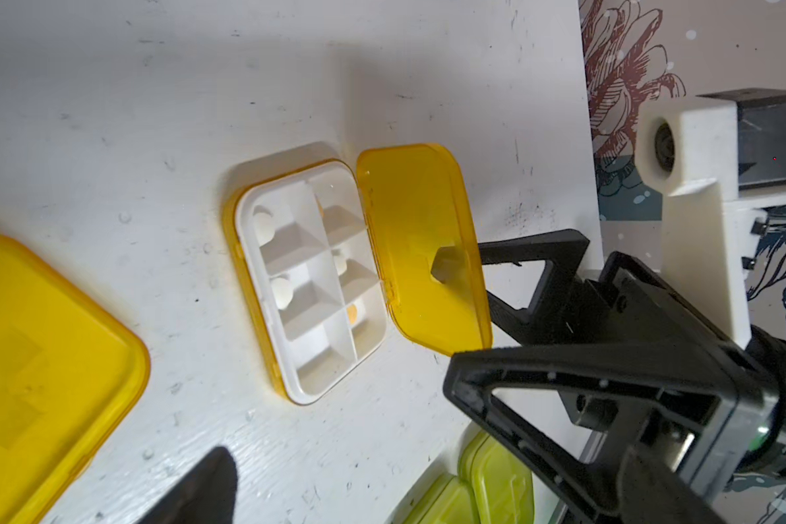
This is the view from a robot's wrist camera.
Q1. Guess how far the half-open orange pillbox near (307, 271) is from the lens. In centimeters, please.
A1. The half-open orange pillbox near (307, 271) sits about 21.9 cm away.

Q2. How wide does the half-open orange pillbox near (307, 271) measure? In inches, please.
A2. That'd be about 4.1 in.

